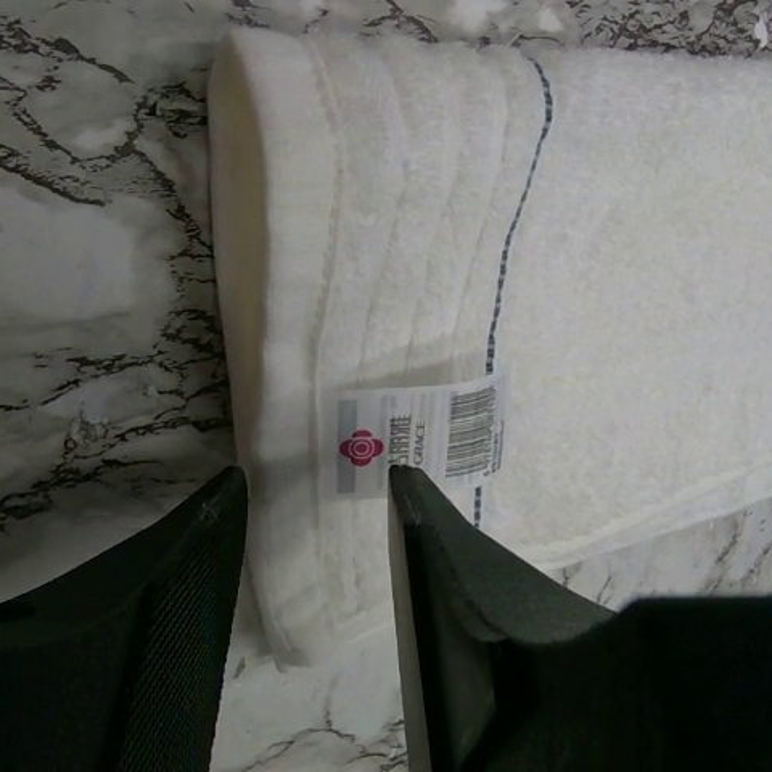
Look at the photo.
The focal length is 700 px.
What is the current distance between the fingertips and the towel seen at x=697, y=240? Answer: About 14.4 centimetres.
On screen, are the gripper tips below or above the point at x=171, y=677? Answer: Above.
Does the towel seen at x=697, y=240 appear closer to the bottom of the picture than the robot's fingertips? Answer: No.
